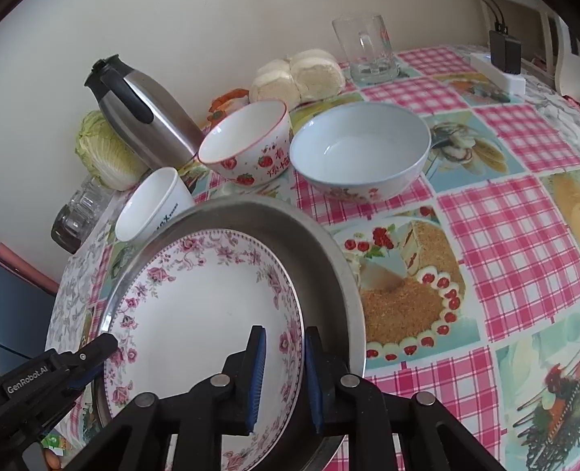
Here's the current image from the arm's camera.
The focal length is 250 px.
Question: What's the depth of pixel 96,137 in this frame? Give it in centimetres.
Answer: 37.1 centimetres

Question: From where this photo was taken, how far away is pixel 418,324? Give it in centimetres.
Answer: 14.0 centimetres

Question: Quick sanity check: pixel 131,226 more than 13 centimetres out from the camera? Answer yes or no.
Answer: Yes

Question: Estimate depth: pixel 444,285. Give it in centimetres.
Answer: 14.7 centimetres

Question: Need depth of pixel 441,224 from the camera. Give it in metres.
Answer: 0.171 metres

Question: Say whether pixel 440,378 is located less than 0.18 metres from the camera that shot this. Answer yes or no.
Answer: Yes

